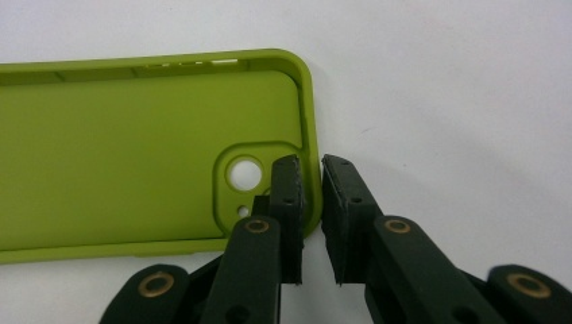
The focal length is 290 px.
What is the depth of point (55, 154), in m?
0.104
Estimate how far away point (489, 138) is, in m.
0.122
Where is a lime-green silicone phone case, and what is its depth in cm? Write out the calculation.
Pixel: (130, 131)
Endpoints: (150, 59), (162, 253)
Size in pixels = sqrt((162 - 150)^2 + (253 - 59)^2) = 194 px
Actual size: about 6.8 cm
Depth = focal length * actual size / size in pixels = 290 * 6.8 / 194 = 10.2 cm
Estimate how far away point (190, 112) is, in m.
0.108
